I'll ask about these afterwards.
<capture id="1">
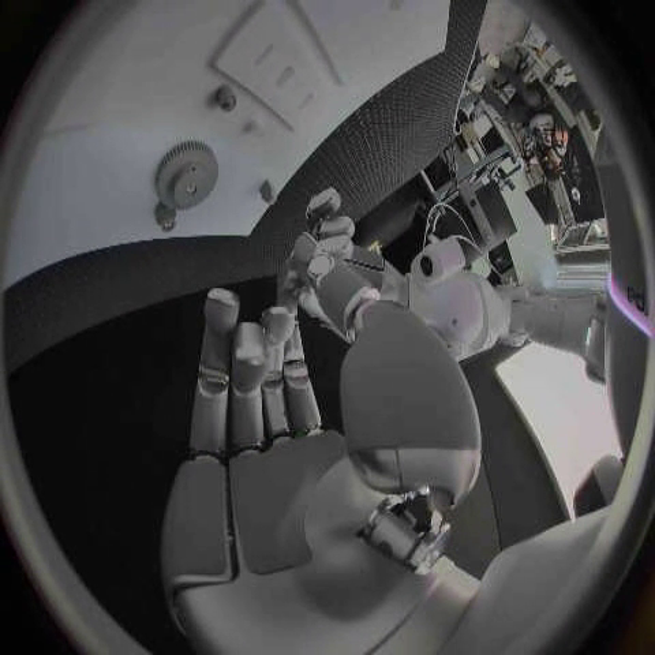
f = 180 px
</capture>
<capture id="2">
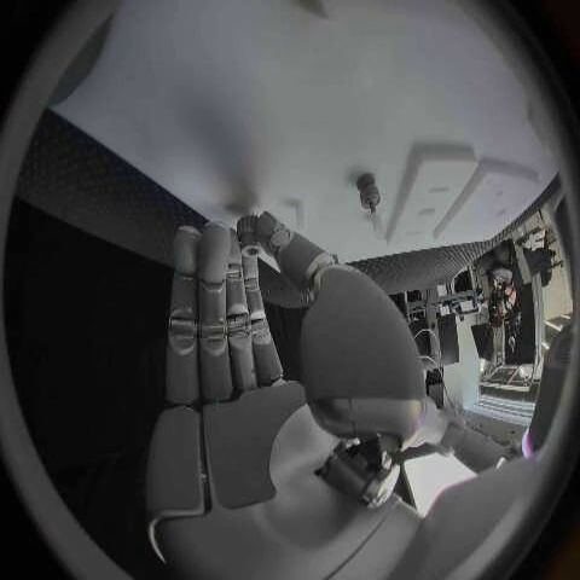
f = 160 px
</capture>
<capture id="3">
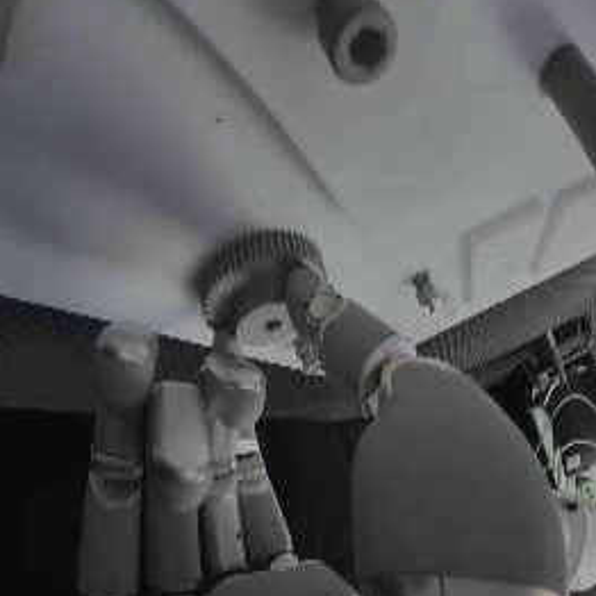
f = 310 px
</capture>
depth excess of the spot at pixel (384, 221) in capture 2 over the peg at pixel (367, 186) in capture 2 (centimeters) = 4.8
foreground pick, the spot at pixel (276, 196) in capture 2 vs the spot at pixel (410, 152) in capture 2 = spot at pixel (410, 152) in capture 2
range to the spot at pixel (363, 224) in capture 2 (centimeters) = 14.8
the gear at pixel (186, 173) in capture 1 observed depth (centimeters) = 11.0
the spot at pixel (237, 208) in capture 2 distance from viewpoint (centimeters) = 12.2
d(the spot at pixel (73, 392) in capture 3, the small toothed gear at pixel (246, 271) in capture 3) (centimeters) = 17.0
